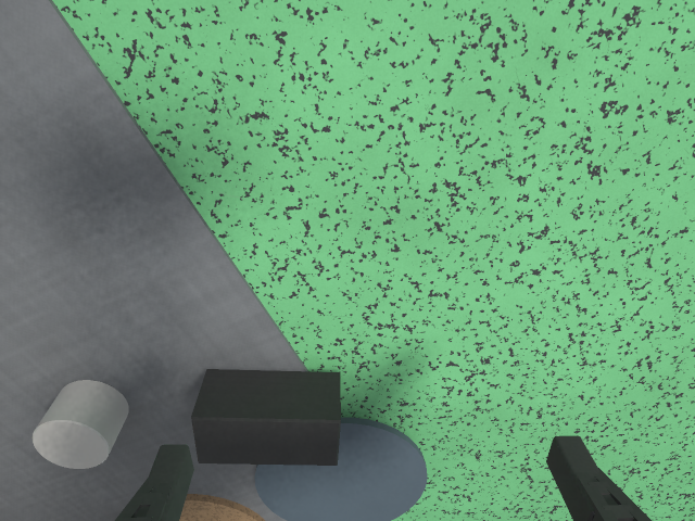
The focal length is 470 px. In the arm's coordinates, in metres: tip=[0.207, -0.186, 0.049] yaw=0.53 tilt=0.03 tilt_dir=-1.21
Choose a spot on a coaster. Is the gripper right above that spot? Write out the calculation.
Coaster: at (354, 486)
Going straight down, the gripper lands at: (359, 291)
Offset right in the picture: about 0.000 m
Offset up in the picture: about -0.127 m
Picture right, in the arm's axes = (cos(yaw), sin(yaw)) = (cos(0.53), sin(0.53)) = (0.863, 0.506)
Picture up, in the arm's axes = (-sin(yaw), cos(yaw)) = (-0.506, 0.863)
Move = offset right * picture right + offset up * picture up = 0.000 * (0.863, 0.506) + (-0.127) * (-0.506, 0.863) = (0.064, -0.110) m
New position = tip + move = (0.207, -0.186) + (0.064, -0.110) = (0.271, -0.296) m
Distance to move = sqrt(0.064^2 + (-0.110)^2) = 0.127 m
Lined up (within 0.02 m)? 0.127 >= 0.02, so no
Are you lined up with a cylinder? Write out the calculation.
Cylinder: at (81, 424)
Going straight down, the gripper lands at: (359, 291)
Offset right in the picture: about -0.120 m
Offset up in the picture: about -0.050 m
Picture right, in the arm's axes = (cos(yaw), sin(yaw)) = (cos(0.53), sin(0.53)) = (0.863, 0.506)
Picture up, in the arm's axes = (-sin(yaw), cos(yaw)) = (-0.506, 0.863)
Move = offset right * picture right + offset up * picture up = -0.120 * (0.863, 0.506) + (-0.050) * (-0.506, 0.863) = (-0.078, -0.104) m
New position = tip + move = (0.207, -0.186) + (-0.078, -0.104) = (0.129, -0.290) m
Distance to move = sqrt((-0.078)^2 + (-0.104)^2) = 0.130 m
Lined up (within 0.02 m)? 0.130 >= 0.02, so no
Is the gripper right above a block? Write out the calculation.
Block: at (267, 418)
Going straight down, the gripper lands at: (359, 291)
Offset right in the picture: about -0.039 m
Offset up in the picture: about -0.042 m
Picture right, in the arm's axes = (cos(yaw), sin(yaw)) = (cos(0.53), sin(0.53)) = (0.863, 0.506)
Picture up, in the arm's axes = (-sin(yaw), cos(yaw)) = (-0.506, 0.863)
Move = offset right * picture right + offset up * picture up = -0.039 * (0.863, 0.506) + (-0.042) * (-0.506, 0.863) = (-0.012, -0.056) m
New position = tip + move = (0.207, -0.186) + (-0.012, -0.056) = (0.195, -0.242) m
Distance to move = sqrt((-0.012)^2 + (-0.056)^2) = 0.057 m
Lined up (within 0.02 m)? 0.057 >= 0.02, so no
